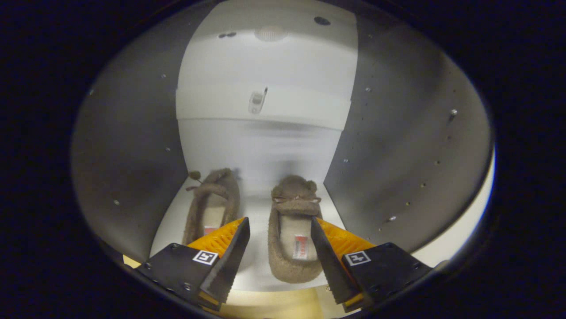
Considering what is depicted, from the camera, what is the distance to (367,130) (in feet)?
0.656

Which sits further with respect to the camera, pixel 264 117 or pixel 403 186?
pixel 264 117

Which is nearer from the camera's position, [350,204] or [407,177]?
[407,177]

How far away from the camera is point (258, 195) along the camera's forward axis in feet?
0.939

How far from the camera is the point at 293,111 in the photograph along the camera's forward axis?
0.813 feet

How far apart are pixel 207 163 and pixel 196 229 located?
7.45 inches

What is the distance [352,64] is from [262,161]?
300 millimetres

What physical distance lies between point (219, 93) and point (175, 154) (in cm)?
17.1

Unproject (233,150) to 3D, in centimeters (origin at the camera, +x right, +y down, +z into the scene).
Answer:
(-11.1, -3.4, 28.4)

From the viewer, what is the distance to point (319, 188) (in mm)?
335

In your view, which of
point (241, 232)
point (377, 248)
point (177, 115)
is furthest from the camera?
point (177, 115)

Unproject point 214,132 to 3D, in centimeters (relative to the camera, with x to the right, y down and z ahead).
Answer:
(-14.4, -7.4, 25.5)

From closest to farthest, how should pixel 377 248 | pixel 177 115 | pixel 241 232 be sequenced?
pixel 377 248 → pixel 241 232 → pixel 177 115

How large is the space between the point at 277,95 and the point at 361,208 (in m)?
0.260

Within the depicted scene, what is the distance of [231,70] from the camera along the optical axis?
188 mm

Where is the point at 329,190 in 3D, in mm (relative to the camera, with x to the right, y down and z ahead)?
(98, 67, 317)

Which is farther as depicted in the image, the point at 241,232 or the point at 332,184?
the point at 332,184

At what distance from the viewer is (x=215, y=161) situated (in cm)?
29.5

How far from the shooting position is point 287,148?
0.292 m

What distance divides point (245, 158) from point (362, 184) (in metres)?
0.232

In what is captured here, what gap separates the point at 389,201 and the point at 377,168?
2.29 inches

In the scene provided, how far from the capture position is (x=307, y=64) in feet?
0.635

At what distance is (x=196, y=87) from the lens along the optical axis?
0.194 metres
